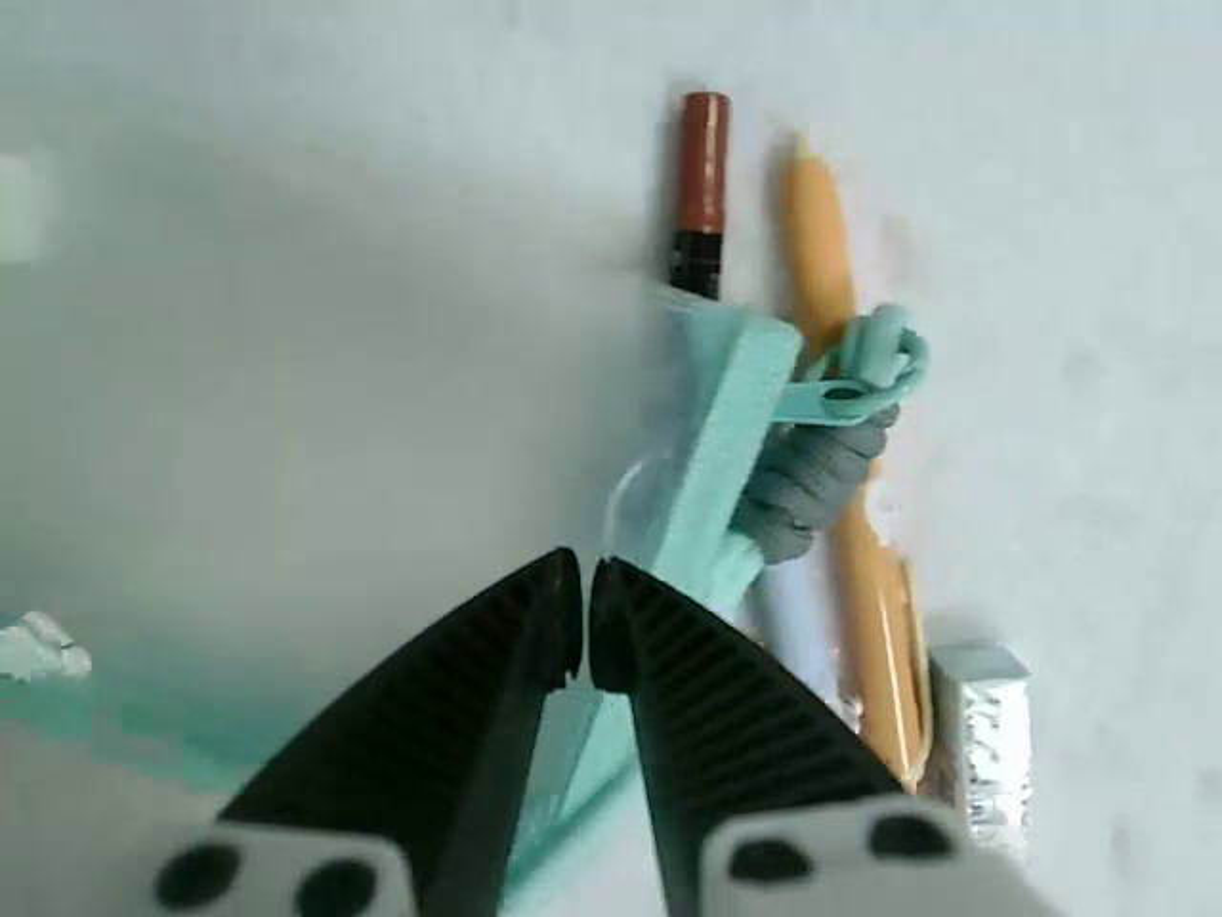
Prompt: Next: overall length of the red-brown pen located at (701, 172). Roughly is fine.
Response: Roughly 0.04 m at its longest.

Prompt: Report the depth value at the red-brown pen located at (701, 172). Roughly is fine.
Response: 0.17 m from the camera.

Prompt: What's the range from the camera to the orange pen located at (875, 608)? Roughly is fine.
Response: Somewhere near 0.18 m.

